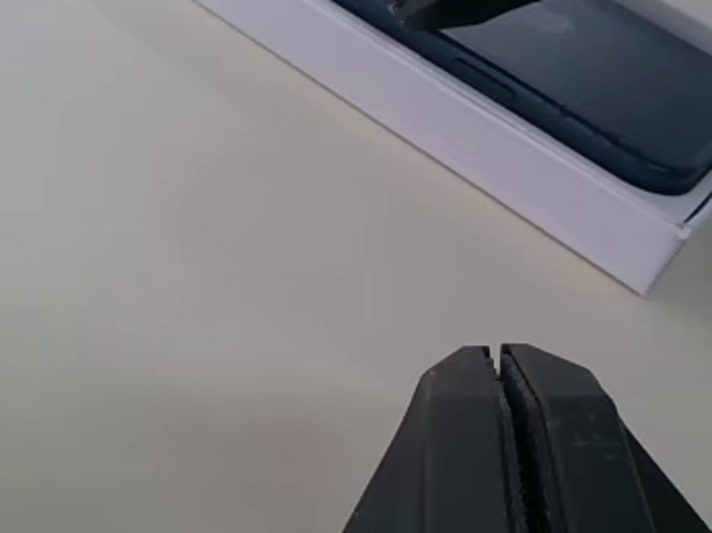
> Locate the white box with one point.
<441, 132>
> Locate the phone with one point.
<585, 50>
